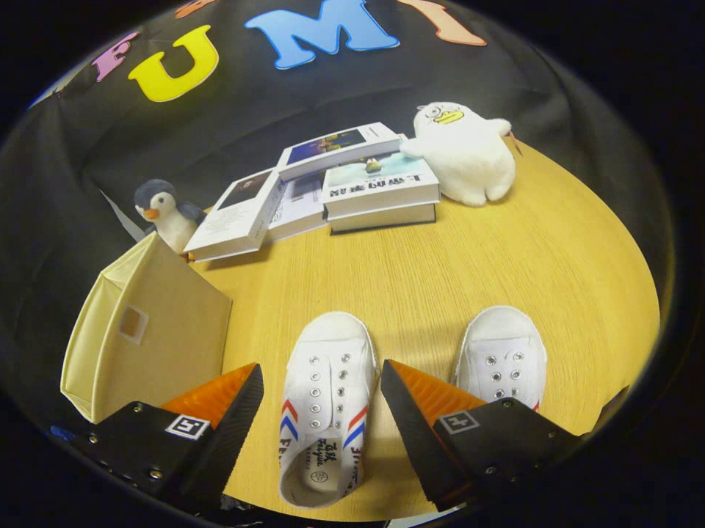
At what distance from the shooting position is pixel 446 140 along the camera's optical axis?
0.293 meters

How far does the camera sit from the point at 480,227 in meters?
0.310

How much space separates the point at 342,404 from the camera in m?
0.166

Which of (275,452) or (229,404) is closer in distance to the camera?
(229,404)

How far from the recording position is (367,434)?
0.179m

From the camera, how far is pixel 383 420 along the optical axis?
187 mm

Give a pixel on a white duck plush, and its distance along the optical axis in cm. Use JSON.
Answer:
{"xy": [464, 154], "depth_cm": 28.5}

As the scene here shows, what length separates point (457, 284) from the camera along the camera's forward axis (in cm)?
26.5

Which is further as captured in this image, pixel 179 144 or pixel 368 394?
pixel 179 144

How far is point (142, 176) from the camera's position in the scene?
23.04 inches

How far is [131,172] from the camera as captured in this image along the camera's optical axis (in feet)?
1.816

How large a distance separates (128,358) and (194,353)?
10.1 cm

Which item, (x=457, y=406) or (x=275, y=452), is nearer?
(x=457, y=406)

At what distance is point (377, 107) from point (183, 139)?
2.005 ft

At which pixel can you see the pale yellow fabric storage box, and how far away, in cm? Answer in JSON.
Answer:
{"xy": [148, 337], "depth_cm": 16.8}

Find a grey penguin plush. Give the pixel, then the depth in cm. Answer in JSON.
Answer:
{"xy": [167, 213], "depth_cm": 38.1}

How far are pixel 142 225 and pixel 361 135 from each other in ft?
3.299

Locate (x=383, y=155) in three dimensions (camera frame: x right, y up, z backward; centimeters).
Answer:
(6.2, 22.6, -39.4)

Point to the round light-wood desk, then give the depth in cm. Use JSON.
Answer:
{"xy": [432, 279], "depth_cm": 28.2}

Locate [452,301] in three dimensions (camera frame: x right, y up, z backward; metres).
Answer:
(0.113, -0.047, -0.253)
